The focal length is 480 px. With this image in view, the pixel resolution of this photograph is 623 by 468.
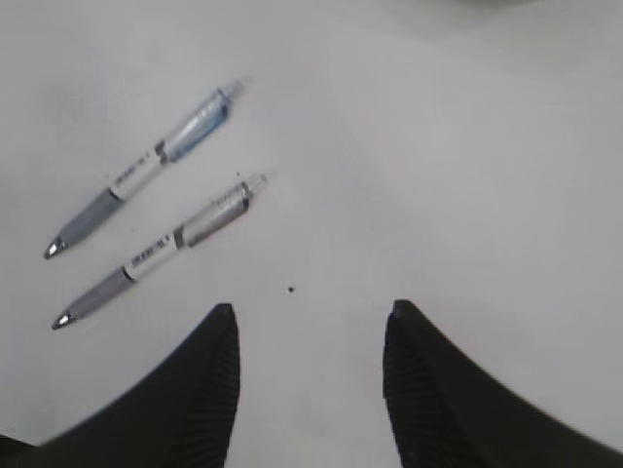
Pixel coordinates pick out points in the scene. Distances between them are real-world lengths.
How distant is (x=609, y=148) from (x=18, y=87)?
1.117 ft

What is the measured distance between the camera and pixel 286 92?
0.902 ft

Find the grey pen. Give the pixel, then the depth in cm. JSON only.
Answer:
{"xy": [161, 249], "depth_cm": 26.9}

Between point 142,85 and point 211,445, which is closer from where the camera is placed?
point 211,445

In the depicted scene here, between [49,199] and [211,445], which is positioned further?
[49,199]

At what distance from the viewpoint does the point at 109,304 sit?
0.281 meters

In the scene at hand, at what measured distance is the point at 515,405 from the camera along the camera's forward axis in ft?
0.245

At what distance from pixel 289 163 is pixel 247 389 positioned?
13.7 centimetres

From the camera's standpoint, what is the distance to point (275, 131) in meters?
0.276

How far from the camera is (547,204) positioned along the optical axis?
28.2 centimetres

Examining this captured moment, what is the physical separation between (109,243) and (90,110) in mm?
76

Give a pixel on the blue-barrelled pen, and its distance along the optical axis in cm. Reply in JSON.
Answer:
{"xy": [146, 168], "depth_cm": 27.1}

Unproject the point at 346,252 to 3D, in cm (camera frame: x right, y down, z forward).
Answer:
(1.9, 2.2, 28.2)

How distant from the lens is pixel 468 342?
0.944 ft

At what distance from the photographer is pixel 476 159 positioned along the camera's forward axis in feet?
0.917

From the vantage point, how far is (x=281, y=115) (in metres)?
0.276

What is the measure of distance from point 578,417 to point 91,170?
12.79 inches

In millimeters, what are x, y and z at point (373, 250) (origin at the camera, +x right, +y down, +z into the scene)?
(35, 20, 282)
